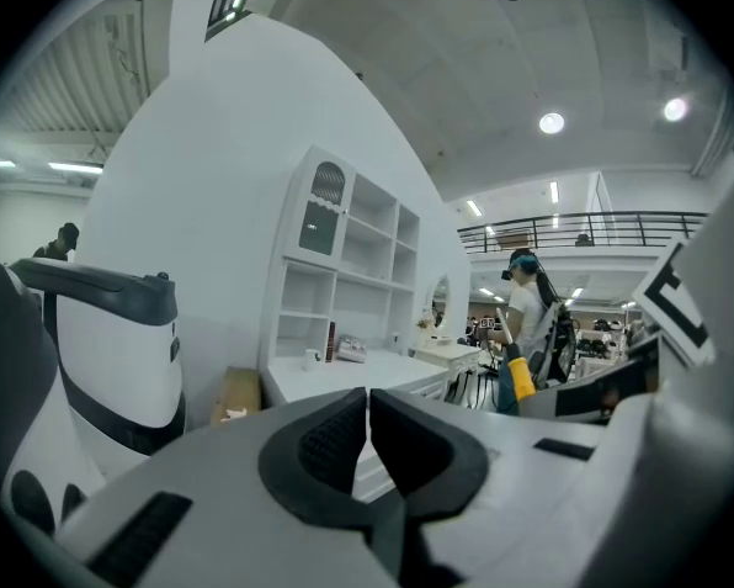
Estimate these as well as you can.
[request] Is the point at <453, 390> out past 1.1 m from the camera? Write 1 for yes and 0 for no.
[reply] 1
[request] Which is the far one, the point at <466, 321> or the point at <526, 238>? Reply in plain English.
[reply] Depth comparison of the point at <466, 321> and the point at <526, 238>: the farther is the point at <526, 238>.
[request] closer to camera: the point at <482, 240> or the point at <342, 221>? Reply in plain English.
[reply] In the comparison between the point at <482, 240> and the point at <342, 221>, the closer to the camera is the point at <342, 221>.
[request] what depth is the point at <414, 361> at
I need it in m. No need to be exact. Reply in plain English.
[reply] From the lens, the point at <414, 361> is about 1.3 m away.
